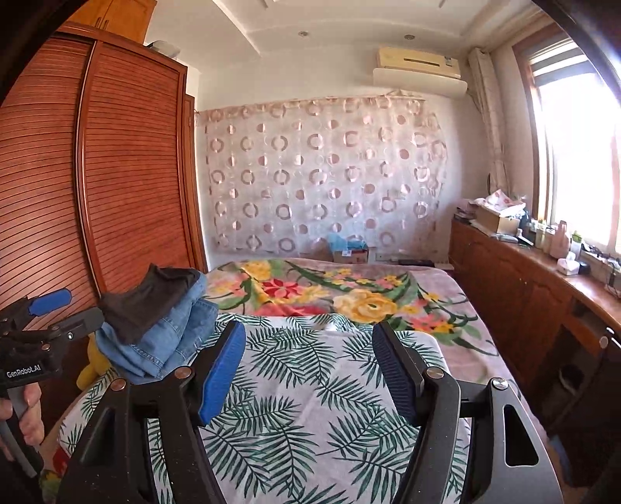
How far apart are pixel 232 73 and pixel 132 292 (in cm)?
239.2

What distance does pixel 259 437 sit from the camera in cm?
27.3

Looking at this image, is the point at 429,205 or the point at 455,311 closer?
the point at 455,311

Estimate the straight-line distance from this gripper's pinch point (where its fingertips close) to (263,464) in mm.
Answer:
251

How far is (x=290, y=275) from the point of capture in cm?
142.1

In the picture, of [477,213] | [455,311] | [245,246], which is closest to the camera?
[455,311]

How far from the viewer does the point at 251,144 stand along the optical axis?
6.448 feet

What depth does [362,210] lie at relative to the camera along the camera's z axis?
6.689ft

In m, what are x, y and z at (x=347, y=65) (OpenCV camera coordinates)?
(0.336, -1.797, 1.608)

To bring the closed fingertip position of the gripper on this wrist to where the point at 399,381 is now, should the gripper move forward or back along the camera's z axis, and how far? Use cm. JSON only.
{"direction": "back", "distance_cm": 5.2}

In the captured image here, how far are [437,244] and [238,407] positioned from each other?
6.983ft

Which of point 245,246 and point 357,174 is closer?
point 357,174

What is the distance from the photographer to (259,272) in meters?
1.411

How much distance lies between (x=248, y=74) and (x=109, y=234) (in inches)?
78.37

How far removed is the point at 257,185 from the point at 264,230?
426 mm

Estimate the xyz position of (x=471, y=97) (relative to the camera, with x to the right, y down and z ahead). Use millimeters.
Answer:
(1518, -1576, 1463)

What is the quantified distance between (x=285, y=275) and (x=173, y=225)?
0.715m

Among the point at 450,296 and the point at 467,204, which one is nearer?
the point at 450,296

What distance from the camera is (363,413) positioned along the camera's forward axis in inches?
12.15

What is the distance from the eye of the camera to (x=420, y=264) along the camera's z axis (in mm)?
1937

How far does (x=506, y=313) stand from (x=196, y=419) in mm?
1616

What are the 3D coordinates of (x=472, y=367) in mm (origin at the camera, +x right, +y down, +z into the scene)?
(545, 344, 627)

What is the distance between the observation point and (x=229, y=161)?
203.9 cm

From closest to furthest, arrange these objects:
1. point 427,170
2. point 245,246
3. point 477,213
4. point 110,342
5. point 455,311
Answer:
point 110,342 < point 455,311 < point 477,213 < point 427,170 < point 245,246

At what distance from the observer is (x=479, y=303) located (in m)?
1.395

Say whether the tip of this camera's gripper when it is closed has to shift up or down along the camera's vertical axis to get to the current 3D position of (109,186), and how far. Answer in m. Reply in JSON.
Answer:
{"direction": "up", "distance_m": 0.360}

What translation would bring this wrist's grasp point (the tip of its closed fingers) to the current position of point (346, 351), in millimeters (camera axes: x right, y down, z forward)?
(69, 131, 320)
